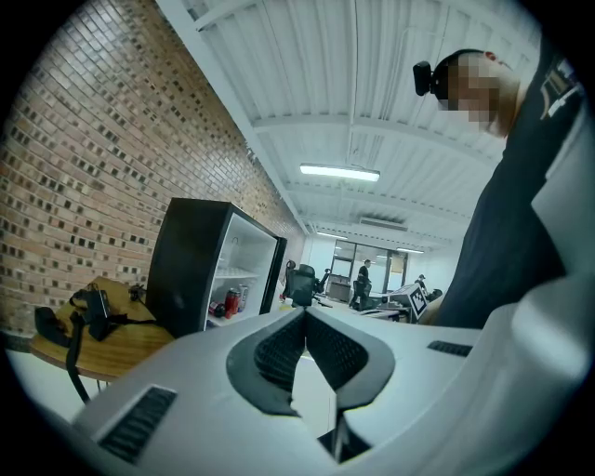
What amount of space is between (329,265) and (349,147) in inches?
151.12

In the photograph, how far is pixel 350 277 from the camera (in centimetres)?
472.4

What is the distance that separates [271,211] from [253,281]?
8.161ft

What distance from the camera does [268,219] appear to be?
2978 millimetres

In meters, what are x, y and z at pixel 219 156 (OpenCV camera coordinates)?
(-0.943, -0.960, 1.405)

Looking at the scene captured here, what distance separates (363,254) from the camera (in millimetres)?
4716

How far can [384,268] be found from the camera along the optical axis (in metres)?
4.52

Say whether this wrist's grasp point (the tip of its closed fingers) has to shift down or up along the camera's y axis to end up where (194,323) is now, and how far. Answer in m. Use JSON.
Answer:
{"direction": "down", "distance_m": 0.207}

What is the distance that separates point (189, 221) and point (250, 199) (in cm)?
194.2

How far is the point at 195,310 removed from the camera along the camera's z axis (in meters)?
0.34

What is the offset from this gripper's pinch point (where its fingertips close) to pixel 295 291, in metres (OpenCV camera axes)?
(-0.075, 0.852, 2.137)

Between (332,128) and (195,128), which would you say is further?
(332,128)

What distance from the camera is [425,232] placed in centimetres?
390.7

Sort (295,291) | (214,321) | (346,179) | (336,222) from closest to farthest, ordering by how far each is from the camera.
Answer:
(214,321), (295,291), (346,179), (336,222)

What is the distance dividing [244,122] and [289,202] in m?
2.40

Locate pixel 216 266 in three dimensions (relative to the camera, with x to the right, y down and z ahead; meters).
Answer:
(-0.248, 0.087, 0.379)

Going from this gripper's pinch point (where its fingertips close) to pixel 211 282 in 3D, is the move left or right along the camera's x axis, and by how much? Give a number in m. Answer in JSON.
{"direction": "left", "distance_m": 0.266}

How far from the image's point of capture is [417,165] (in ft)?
5.97

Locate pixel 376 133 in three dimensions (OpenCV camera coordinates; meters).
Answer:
(1.020, -1.367, 1.455)

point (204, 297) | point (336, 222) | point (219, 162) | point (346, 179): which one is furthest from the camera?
point (336, 222)

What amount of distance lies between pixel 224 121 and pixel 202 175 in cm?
74.3

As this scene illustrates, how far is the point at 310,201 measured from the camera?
4.07 meters

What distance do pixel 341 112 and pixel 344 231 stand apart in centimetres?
373.3

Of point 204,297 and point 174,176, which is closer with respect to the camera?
point 204,297

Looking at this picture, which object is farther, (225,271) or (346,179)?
(346,179)

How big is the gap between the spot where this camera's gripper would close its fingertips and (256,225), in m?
0.52

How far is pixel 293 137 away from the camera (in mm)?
2063
